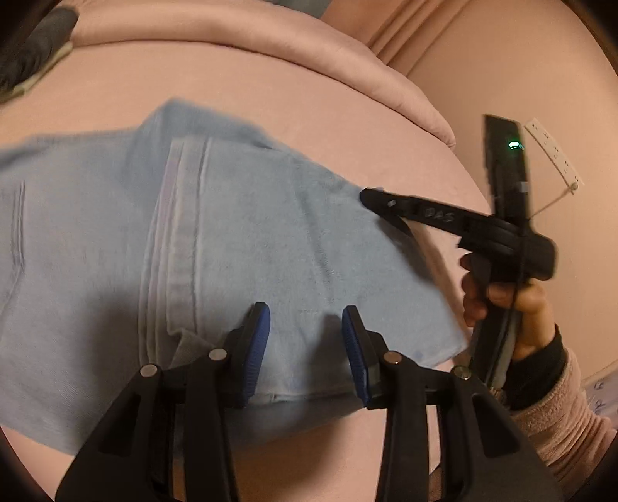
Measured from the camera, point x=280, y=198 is 5.8 inches away.
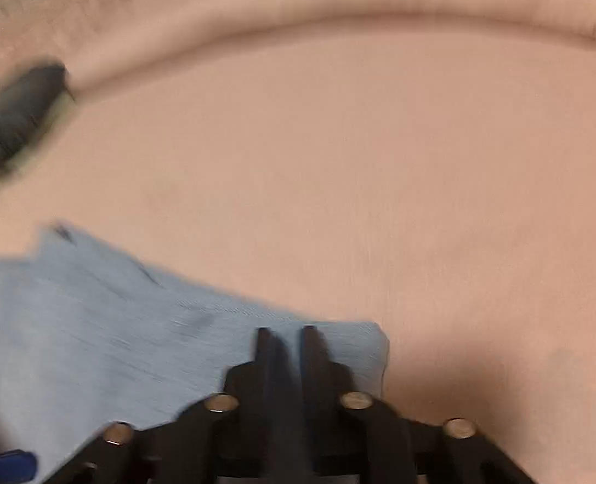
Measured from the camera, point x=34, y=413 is 5.2 inches away.
